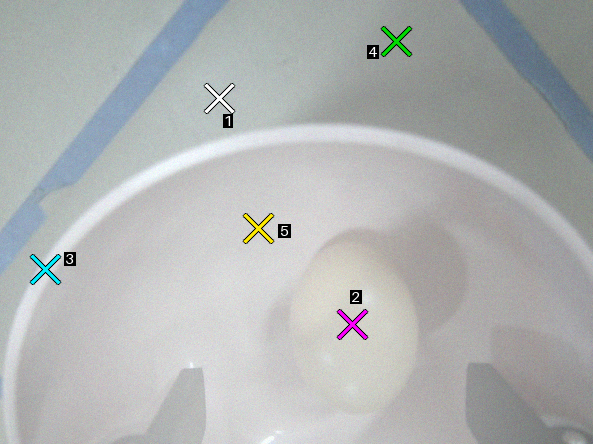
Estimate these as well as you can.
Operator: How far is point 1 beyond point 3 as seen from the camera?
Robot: 5.3 cm, approximately.
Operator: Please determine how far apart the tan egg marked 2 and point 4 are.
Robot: The distance is about 9.4 cm.
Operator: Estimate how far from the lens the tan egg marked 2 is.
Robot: It's 13.4 cm away.
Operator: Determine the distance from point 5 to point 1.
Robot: Estimated: 4.7 cm.
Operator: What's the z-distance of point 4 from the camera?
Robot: Depth: 14.2 cm.
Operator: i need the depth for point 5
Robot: I'd say 15.1 cm.
